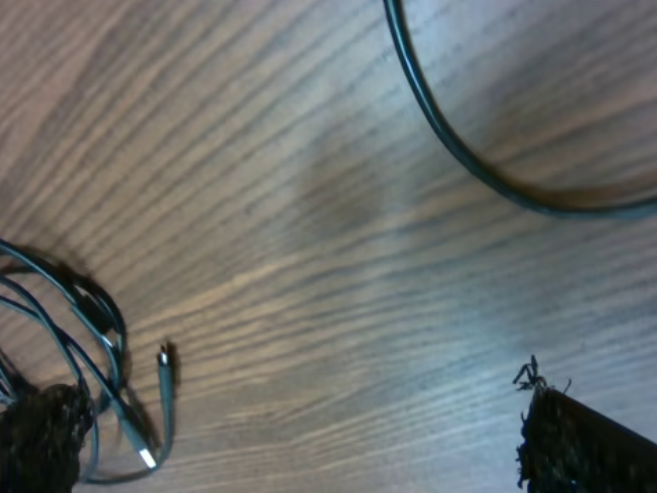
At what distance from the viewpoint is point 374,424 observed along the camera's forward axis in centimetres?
21.6

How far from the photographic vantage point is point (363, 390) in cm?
21.1

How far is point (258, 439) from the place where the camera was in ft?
0.794

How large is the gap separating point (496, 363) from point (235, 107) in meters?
0.150

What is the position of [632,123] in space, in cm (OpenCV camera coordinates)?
(9.7, -3.9, 14.5)

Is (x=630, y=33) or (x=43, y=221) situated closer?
(x=630, y=33)

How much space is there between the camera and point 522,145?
0.156 metres

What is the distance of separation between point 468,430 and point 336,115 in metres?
0.148

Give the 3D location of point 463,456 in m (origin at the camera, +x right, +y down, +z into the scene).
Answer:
(0.062, 0.097, 0.208)

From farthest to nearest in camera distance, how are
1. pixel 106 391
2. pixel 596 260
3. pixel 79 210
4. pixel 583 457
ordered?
pixel 106 391, pixel 79 210, pixel 596 260, pixel 583 457

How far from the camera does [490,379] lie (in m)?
0.191

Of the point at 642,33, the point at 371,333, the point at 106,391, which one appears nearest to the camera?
the point at 642,33

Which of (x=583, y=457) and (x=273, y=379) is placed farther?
(x=273, y=379)

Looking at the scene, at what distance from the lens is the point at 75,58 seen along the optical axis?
193mm

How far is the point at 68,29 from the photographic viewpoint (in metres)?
0.189

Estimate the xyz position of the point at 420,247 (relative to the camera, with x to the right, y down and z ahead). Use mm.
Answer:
(36, 1, 179)

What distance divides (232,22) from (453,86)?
86 millimetres

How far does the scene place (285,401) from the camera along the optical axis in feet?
0.745

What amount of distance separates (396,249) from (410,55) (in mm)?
72

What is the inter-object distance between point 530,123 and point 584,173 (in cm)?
2.5

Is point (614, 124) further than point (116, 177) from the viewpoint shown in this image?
No

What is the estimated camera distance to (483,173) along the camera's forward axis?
0.530 feet

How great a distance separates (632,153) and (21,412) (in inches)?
7.01
